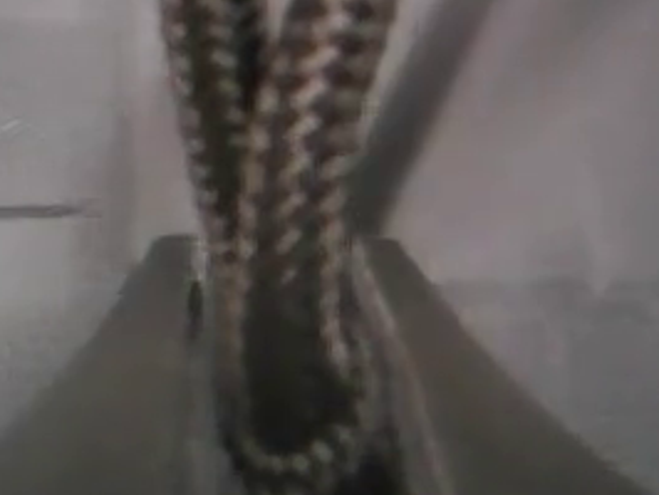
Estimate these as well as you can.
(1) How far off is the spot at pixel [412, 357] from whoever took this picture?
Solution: 9.3cm
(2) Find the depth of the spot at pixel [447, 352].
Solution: 9.4cm
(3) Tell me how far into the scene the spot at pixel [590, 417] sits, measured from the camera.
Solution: 14.4cm
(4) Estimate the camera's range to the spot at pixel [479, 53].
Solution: 16.1cm
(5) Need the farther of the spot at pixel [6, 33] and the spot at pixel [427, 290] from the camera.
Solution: the spot at pixel [6, 33]
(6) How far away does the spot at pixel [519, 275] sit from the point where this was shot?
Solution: 14.9cm
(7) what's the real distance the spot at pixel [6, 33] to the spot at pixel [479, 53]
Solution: 6.2cm
